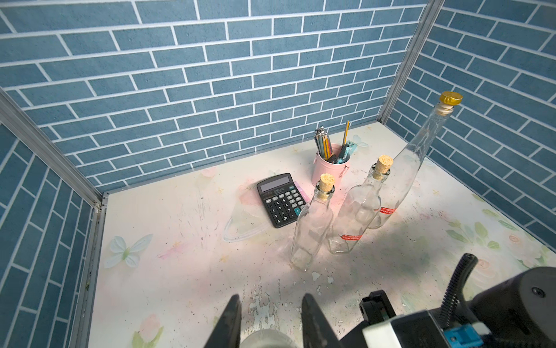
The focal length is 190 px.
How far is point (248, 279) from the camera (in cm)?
46.4
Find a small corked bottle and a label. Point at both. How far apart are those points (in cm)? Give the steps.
Small corked bottle: pixel (315, 218), depth ≈ 33.8 cm
Label: pixel (346, 237), depth ≈ 43.7 cm
Gap across the image ≈ 10.7 cm
Depth gap = 43.7 − 33.8 = 9.9 cm
Distance = √(gap across the image² + depth gap²) = √(10.7² + 9.9²) = 14.6 cm
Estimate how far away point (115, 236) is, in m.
0.527
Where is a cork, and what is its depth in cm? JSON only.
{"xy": [327, 178], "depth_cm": 29.3}
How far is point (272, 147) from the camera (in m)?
0.771
